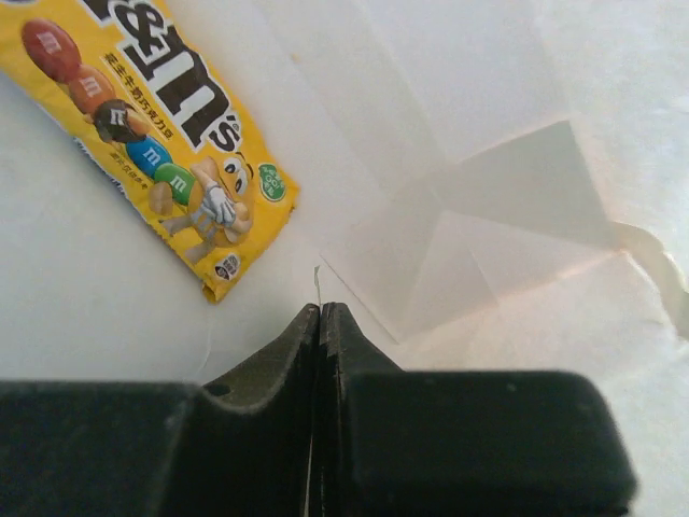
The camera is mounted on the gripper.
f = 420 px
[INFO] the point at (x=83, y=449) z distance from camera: 3 cm
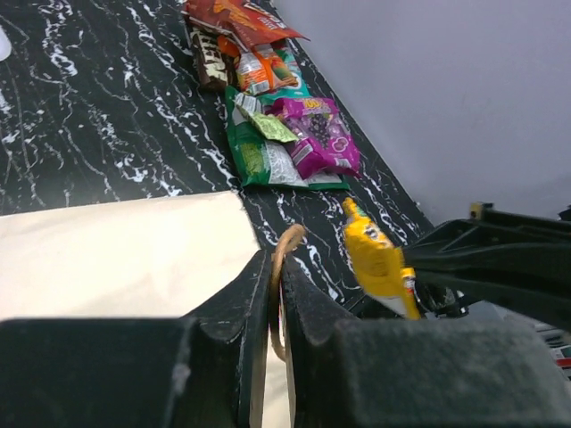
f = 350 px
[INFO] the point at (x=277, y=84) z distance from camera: 65 cm
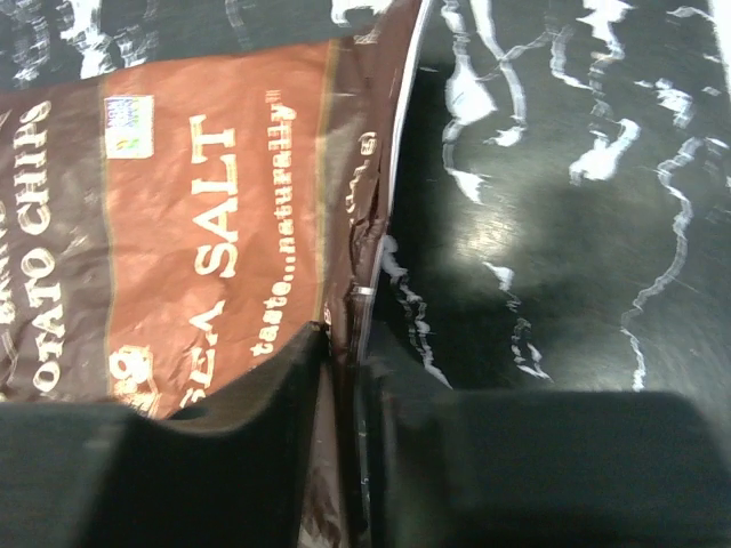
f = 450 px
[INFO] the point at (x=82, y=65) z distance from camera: 22 cm
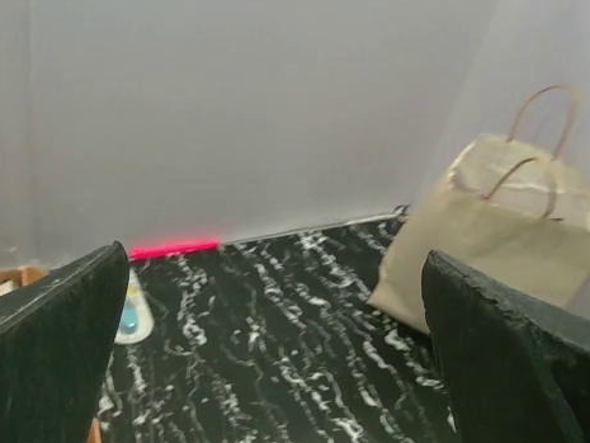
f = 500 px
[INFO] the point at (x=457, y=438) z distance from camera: 68 cm
